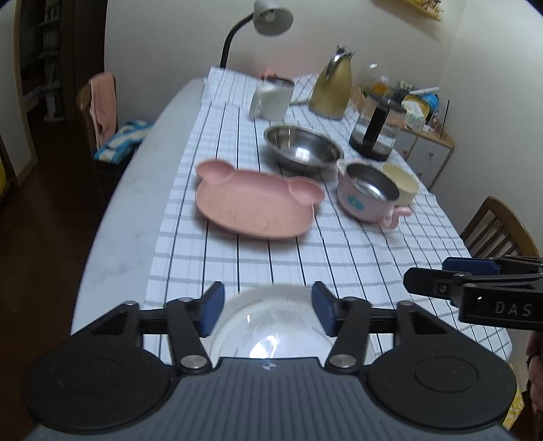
The camera's distance to the point at (462, 108) comes out to 0.978 m.
Looking through the camera, the point at (281, 220) is about 0.429 m away.
The estimated distance from the point at (381, 304) to the point at (279, 54) is 1.156 m.
The segment joining the point at (462, 108) and the point at (112, 320) has a length of 1.589 m.
The point at (112, 320) sits 0.078 m from the camera.
distance from the point at (281, 220) to the point at (145, 76) is roughly 1.107 m
Relative to the camera, the point at (381, 304) sits at a depth of 0.349 m.
